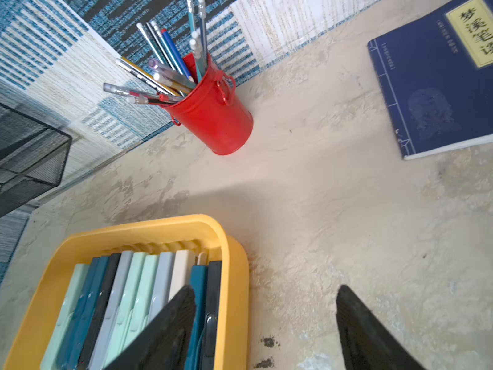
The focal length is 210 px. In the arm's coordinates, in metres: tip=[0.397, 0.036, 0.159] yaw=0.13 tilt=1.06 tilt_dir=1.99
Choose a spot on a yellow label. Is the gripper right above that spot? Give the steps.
Yellow label: at (481, 32)
Going straight down, the gripper lands at: (330, 308)
Error right in the image ≈ 0.205 m
Error up in the image ≈ 0.246 m
Image right, in the arm's axes = (cos(yaw), sin(yaw)) = (cos(0.13), sin(0.13)) = (0.992, 0.130)
Image up, in the arm's axes = (-sin(yaw), cos(yaw)) = (-0.130, 0.992)
Move = error right · image right + error up · image up = 0.205 · (0.992, 0.130) + 0.246 · (-0.130, 0.992) = (0.171, 0.271) m
New position = tip + move = (0.397, 0.036) + (0.171, 0.271) = (0.568, 0.307) m
Distance to move = √(0.171² + 0.271²) = 0.320 m
Lined up (within 0.02 m)? 0.320 ≥ 0.02, so no
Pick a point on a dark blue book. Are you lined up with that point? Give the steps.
Dark blue book: at (453, 96)
Going straight down, the gripper lands at: (330, 308)
Error right in the image ≈ 0.159 m
Error up in the image ≈ 0.182 m
Image right, in the arm's axes = (cos(yaw), sin(yaw)) = (cos(0.13), sin(0.13)) = (0.992, 0.130)
Image up, in the arm's axes = (-sin(yaw), cos(yaw)) = (-0.130, 0.992)
Move = error right · image right + error up · image up = 0.159 · (0.992, 0.130) + 0.182 · (-0.130, 0.992) = (0.134, 0.201) m
New position = tip + move = (0.397, 0.036) + (0.134, 0.201) = (0.531, 0.237) m
Distance to move = √(0.134² + 0.201²) = 0.242 m
Lined up (within 0.02 m)? 0.242 ≥ 0.02, so no
